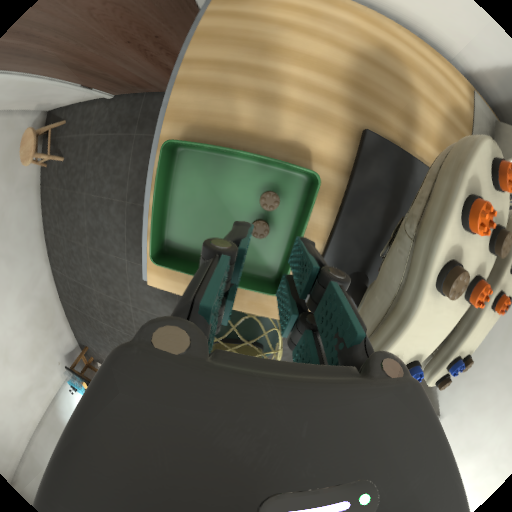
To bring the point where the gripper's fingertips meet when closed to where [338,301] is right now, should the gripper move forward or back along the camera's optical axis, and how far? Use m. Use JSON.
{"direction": "back", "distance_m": 0.056}

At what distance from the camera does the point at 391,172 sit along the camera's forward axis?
0.191 metres

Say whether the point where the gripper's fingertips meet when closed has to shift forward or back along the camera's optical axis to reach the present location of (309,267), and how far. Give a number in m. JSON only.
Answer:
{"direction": "back", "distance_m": 0.029}

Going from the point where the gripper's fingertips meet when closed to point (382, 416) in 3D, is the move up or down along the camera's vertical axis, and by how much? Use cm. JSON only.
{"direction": "down", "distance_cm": 2.0}

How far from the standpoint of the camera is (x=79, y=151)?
2.794ft

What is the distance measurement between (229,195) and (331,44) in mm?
243

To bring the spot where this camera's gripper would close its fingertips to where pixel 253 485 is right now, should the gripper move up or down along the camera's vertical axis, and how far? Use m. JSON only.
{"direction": "down", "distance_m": 0.018}

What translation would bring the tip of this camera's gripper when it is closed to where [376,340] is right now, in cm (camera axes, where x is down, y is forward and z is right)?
(5.9, 1.1, 9.5)

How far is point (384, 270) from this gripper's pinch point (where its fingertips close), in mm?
122

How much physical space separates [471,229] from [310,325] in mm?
118

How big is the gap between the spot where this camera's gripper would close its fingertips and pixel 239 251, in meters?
0.041

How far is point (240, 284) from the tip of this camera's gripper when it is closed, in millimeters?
118

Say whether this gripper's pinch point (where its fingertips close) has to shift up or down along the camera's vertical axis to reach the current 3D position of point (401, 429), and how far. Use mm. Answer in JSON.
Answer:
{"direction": "down", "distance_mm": 23}

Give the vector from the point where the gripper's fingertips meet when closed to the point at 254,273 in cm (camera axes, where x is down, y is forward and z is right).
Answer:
(1.1, 13.6, -0.8)

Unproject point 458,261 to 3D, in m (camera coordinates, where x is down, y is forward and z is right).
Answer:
(0.004, 0.088, 0.138)

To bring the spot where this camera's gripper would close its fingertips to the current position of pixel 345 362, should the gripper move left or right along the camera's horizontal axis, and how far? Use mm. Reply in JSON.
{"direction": "right", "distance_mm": 22}

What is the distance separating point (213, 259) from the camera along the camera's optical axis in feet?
0.246

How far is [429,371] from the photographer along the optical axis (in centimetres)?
16.6

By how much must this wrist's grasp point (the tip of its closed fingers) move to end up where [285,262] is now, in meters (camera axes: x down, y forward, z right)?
(-0.004, 0.122, 0.030)

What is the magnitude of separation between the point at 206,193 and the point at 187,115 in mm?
101
